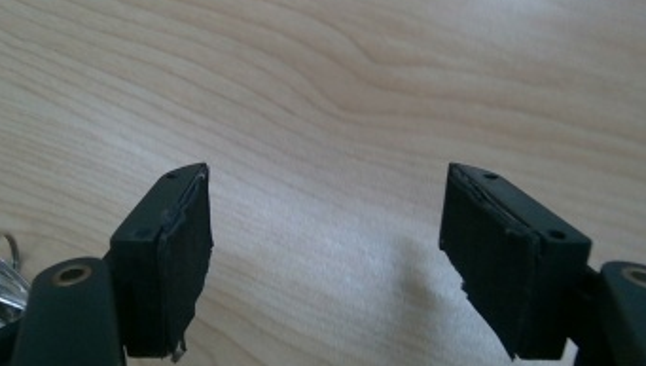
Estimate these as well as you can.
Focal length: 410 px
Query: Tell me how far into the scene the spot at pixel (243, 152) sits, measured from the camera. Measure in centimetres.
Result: Approximately 13.9cm.
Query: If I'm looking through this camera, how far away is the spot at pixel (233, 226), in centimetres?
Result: Somewhere near 12.8cm.
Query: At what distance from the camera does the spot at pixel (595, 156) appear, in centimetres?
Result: It's 14.3cm away.
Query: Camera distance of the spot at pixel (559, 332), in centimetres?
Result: Close to 7.4cm.
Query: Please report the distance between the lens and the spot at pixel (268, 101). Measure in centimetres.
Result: Depth: 14.8cm.
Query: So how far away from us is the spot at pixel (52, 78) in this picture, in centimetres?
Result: The depth is 15.1cm.
